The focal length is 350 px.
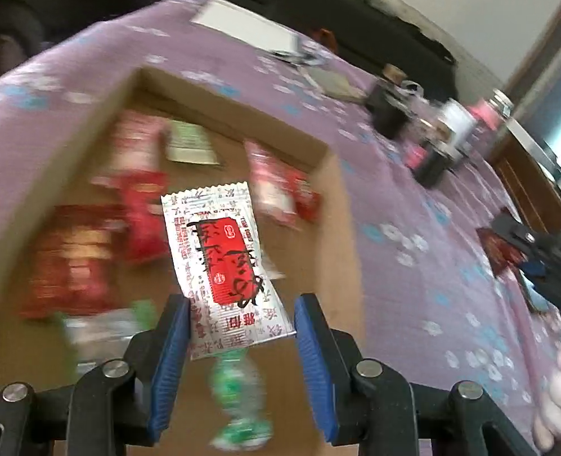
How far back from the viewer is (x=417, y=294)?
0.322 meters

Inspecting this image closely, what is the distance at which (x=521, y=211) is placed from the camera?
1.167 metres

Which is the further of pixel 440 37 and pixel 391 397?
pixel 440 37

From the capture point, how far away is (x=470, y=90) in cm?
174.1

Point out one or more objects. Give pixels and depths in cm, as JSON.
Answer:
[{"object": "cardboard box", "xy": [340, 204], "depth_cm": 28.7}, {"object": "red label", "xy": [222, 263], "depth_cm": 13.5}]

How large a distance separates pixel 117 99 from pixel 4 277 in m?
0.172

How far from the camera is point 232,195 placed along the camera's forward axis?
15.2 centimetres

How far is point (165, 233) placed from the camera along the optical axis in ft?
0.647

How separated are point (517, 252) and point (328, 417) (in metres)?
0.267

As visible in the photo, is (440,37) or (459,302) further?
(440,37)

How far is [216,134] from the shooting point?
312 mm

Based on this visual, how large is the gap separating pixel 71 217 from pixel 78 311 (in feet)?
0.200

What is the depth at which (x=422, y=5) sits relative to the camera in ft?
4.743

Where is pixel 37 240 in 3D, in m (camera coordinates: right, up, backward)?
(-0.136, -0.008, -0.161)

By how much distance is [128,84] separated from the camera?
0.258 metres

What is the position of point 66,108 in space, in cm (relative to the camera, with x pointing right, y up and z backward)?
(-17.5, 9.9, -23.6)

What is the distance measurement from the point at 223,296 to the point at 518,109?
1.921m

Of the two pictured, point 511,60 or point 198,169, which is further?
point 511,60
